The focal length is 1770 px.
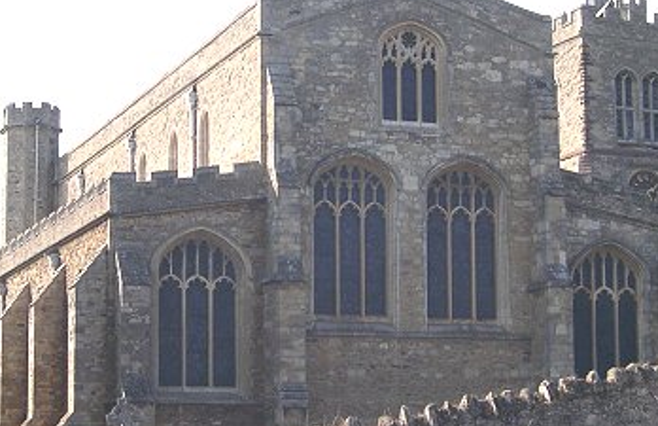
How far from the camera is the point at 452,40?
36.9m

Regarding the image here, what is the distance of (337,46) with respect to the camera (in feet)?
118

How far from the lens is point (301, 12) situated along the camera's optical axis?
35931 millimetres

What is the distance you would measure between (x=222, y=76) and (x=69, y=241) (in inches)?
193

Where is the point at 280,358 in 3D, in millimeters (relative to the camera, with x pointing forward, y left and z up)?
(33766, 922, -2786)

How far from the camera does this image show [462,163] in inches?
1436

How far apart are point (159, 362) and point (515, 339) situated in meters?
7.29

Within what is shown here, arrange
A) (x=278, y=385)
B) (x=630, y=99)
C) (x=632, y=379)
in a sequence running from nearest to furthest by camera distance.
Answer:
(x=632, y=379)
(x=278, y=385)
(x=630, y=99)

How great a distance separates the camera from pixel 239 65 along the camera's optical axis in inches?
1469

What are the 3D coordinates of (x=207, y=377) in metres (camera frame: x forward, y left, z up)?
(34.66, 2.40, -3.23)

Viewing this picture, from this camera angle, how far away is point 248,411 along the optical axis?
34.5 m

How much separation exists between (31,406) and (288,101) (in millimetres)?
8445

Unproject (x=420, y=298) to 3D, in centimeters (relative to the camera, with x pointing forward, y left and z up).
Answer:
(3570, -185, -172)

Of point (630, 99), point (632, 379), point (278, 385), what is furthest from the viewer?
point (630, 99)

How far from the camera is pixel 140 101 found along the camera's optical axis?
45.8 m

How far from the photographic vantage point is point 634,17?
53641mm

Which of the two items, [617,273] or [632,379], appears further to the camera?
[617,273]

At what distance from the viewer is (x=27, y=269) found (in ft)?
136

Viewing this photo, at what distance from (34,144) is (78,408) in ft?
70.6

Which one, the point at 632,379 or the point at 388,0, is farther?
the point at 388,0

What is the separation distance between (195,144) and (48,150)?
15167mm

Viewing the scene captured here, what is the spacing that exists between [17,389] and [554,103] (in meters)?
13.5
